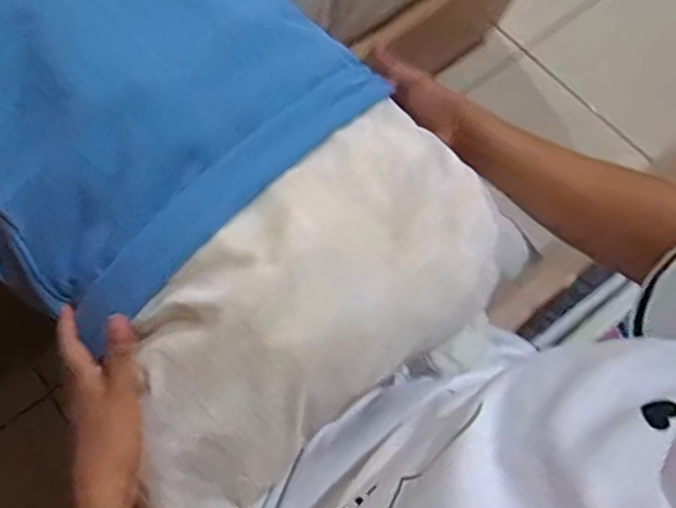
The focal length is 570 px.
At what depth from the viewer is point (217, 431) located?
15.52 inches

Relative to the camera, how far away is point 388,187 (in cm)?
43.7

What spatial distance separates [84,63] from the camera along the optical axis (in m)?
0.41

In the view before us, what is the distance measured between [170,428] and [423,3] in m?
0.81

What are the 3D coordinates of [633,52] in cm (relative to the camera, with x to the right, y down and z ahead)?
(72.1, -51.1, 158.4)

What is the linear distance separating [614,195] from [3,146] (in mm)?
476

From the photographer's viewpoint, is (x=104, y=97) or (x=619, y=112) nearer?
(x=104, y=97)

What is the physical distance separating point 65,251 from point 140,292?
2.64 inches

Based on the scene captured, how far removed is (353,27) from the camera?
867 millimetres

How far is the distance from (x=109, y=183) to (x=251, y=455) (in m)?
0.23

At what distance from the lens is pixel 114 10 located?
0.43 meters

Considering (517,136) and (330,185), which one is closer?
(330,185)

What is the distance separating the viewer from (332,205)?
416mm

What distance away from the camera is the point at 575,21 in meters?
1.58

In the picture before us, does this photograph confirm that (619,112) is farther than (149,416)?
Yes

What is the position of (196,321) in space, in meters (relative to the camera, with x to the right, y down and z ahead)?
(-0.101, 0.048, 0.393)

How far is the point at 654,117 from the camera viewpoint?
165.8 cm

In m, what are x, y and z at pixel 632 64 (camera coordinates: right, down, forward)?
(0.727, -0.486, 1.603)

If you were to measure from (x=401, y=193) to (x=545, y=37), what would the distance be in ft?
4.51

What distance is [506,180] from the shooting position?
54.4cm

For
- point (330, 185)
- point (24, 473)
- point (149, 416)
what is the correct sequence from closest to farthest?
point (149, 416) → point (330, 185) → point (24, 473)

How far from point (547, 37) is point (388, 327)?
1427 mm

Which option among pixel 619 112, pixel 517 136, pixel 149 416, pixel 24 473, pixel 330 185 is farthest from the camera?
pixel 619 112
